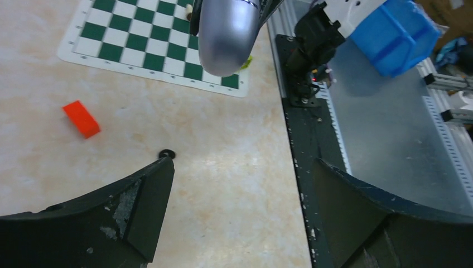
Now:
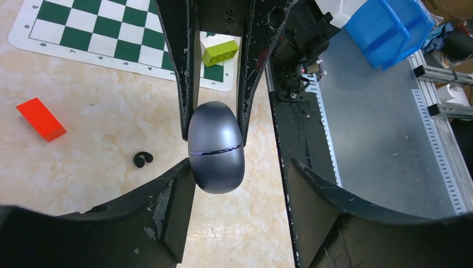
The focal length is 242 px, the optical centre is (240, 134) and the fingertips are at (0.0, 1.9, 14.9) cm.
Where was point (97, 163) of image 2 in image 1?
[127, 158]
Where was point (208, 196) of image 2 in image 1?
[226, 192]
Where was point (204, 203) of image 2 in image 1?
[223, 198]
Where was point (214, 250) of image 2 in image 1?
[232, 242]
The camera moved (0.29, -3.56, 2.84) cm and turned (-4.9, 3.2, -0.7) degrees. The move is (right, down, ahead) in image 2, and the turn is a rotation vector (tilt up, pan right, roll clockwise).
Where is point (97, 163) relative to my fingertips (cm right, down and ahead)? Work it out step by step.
Same point in image 1: (127, 158)
Lens distortion: small
With the camera's turn undone = (127, 158) rotated by (4.9, -3.2, 0.7) degrees = (110, 136)
Disparity in y = 136 - 163 = -27 px
Pixels from centre = 136 - 134 = 2 px
Depth = (focal length * move down - pixels from centre * move ahead) / disparity = (242 * (-3.56) - 2 * 2.84) / (-27) = (-861.52 - 5.68) / (-27) = -867.2 / (-27) = 32.1 cm
Right of the camera = (x - centre x) * depth / focal length = (97 - 240) * 32.1 / 242 = -19.0 cm
Down from the camera = (y - centre y) * depth / focal length = (163 - 134) * 32.1 / 242 = 3.8 cm
Offset = (right, down, depth) - fingertips = (-19.0, 3.8, 32.1) - (0.0, 1.9, 14.9) = (-19.0, 1.9, 17.2) cm
Between the fingers? no
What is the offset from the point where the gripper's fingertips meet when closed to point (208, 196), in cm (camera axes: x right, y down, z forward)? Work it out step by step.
Same point in image 1: (226, 192)
Lens distortion: small
With the camera's turn undone = (226, 192) rotated by (4.9, -3.2, 0.7) degrees = (212, 170)
Disparity in y = 170 - 196 = -26 px
Pixels from centre = 170 - 134 = 36 px
Depth = (focal length * move down - pixels from centre * move ahead) / disparity = (242 * (-3.56) - 36 * 2.84) / (-26) = (-861.52 - 102.24) / (-26) = -963.76 / (-26) = 37.1 cm
Right of the camera = (x - centre x) * depth / focal length = (208 - 240) * 37.1 / 242 = -4.9 cm
Down from the camera = (y - centre y) * depth / focal length = (196 - 134) * 37.1 / 242 = 9.5 cm
Offset = (right, down, depth) - fingertips = (-4.9, 9.5, 37.1) - (0.0, 1.9, 14.9) = (-4.9, 7.6, 22.2) cm
Between the fingers? no
